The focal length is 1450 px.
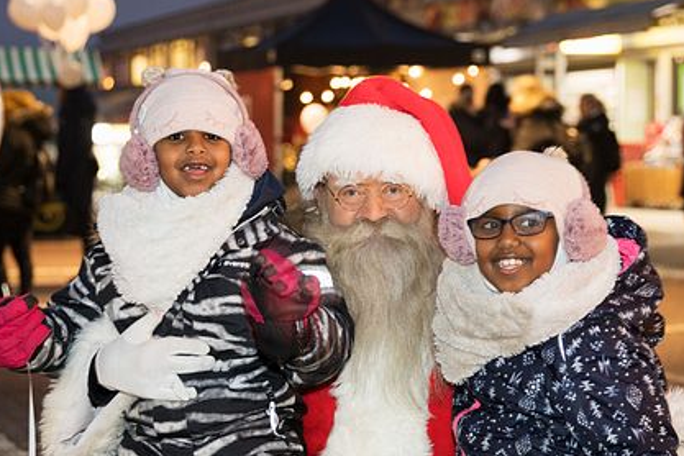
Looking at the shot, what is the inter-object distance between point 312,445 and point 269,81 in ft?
54.8

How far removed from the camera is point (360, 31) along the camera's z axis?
1679cm

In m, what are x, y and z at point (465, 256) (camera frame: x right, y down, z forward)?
(0.28, 0.07, 3.33)

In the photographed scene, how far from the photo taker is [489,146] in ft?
47.9

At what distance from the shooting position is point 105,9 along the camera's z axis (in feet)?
58.6

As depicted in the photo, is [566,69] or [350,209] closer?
[350,209]

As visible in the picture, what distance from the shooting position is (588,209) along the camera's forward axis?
3187mm

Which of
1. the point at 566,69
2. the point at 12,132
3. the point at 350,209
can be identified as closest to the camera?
the point at 350,209

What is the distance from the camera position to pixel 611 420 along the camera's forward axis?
10.0ft

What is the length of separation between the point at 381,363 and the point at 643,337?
68 centimetres

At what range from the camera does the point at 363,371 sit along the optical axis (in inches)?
141

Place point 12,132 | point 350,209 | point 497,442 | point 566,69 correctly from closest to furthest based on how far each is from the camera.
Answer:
point 497,442 < point 350,209 < point 12,132 < point 566,69

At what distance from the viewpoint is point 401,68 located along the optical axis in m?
17.8

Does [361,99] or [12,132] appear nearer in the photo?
[361,99]

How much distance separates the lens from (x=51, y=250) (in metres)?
19.4

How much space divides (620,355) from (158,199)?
120cm

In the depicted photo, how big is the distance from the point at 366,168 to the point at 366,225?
0.49 feet

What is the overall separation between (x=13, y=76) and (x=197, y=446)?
2699 cm

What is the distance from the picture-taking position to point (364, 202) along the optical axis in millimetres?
3807

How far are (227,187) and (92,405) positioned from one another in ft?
2.10

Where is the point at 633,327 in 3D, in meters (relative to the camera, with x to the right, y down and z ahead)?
(0.65, 0.22, 3.22)

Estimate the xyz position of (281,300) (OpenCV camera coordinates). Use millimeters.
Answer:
(-139, 167, 3308)

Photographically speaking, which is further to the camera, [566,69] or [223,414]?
[566,69]
